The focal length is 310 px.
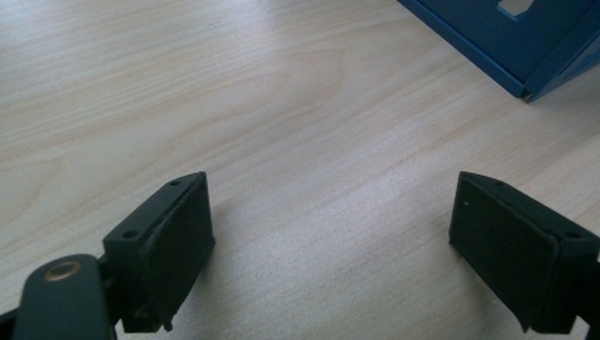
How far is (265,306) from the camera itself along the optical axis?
0.095 m

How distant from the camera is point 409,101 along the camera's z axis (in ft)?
0.441

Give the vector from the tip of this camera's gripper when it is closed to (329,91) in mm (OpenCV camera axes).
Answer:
(3, -43, 24)

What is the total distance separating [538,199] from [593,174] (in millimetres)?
26

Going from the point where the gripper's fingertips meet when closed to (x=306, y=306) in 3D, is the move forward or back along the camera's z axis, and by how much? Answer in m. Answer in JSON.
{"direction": "back", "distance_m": 0.019}

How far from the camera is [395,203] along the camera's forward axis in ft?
0.365

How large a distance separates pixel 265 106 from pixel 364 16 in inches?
3.11

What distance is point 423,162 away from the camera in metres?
0.119

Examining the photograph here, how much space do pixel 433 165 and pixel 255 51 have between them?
0.097m

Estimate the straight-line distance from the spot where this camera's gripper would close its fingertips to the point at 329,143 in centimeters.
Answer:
2.1

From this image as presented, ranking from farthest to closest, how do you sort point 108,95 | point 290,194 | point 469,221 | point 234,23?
point 234,23 → point 108,95 → point 290,194 → point 469,221

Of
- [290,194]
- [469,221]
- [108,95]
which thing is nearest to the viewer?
[469,221]

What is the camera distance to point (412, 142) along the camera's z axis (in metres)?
0.124

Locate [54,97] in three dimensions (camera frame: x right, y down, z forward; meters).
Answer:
(-0.110, -0.033, 0.136)

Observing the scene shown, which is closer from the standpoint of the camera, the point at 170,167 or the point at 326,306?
the point at 326,306

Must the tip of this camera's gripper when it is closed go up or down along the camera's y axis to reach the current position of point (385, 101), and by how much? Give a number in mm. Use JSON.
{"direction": "up", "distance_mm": 38}

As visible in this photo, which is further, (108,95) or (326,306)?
(108,95)

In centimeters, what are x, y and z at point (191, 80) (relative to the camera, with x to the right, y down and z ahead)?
(-5.0, -4.1, 14.1)

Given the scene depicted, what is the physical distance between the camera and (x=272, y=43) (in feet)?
0.501

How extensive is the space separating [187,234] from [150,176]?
52 millimetres

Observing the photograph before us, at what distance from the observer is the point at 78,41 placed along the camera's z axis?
0.154 meters

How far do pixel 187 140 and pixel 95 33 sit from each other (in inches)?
3.53

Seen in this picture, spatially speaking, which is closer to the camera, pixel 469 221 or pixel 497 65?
pixel 469 221

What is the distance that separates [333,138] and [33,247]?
0.113 metres

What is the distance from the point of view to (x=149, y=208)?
69 mm

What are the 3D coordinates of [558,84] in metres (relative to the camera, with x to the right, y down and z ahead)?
(0.113, -0.038, 0.133)

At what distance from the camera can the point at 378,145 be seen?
0.405ft
